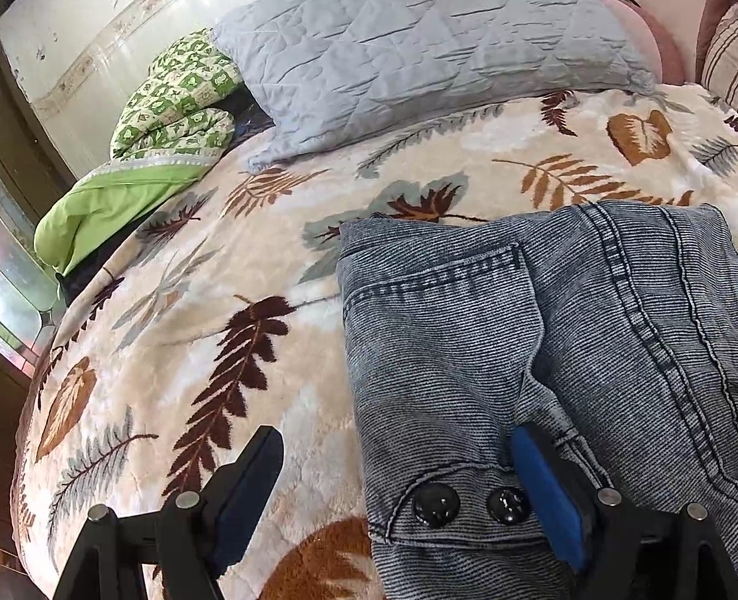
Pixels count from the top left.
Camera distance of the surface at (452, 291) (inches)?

The depth is 6 in.

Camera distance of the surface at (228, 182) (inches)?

The depth is 19 in.

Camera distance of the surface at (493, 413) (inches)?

The depth is 5 in.

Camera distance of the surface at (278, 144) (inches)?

The depth is 18 in.

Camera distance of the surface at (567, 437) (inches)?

The depth is 4 in.

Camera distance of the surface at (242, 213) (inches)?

The depth is 15 in.

